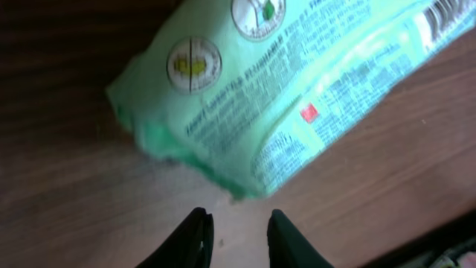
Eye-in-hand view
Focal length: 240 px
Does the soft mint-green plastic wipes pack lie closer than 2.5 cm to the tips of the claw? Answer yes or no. No
